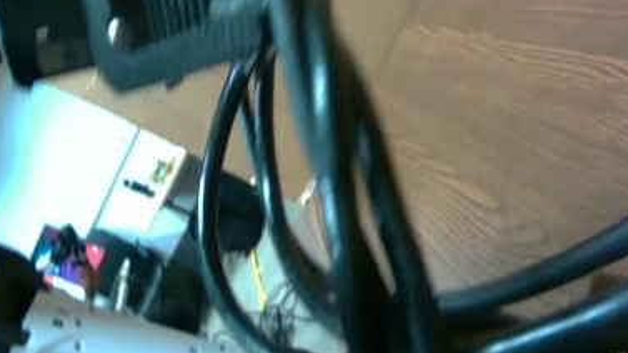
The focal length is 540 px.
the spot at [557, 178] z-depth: 50.5 centimeters
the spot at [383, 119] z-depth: 86.1 centimeters
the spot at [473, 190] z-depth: 60.0 centimeters
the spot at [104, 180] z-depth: 391.7 centimeters
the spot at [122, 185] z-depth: 393.2 centimeters
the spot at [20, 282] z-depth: 38.5 centimeters
